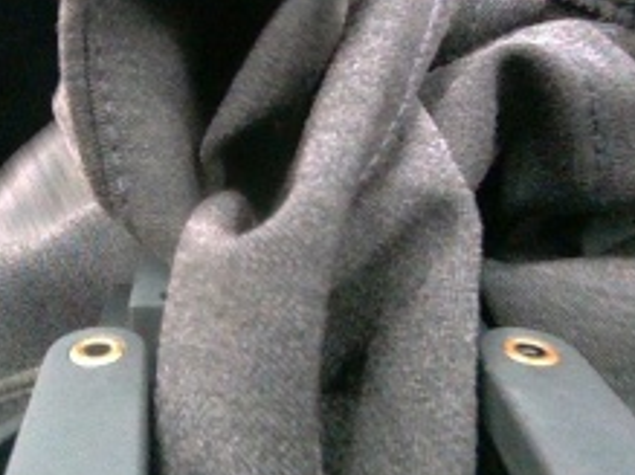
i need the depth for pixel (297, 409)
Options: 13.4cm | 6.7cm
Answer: 6.7cm
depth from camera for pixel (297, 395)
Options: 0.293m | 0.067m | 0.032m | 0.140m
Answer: 0.067m
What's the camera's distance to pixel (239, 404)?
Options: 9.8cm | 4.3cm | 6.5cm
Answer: 6.5cm
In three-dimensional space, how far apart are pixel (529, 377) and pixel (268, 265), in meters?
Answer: 0.031m
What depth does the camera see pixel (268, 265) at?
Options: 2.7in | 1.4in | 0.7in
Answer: 2.7in
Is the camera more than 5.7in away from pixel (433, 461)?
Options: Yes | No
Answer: No
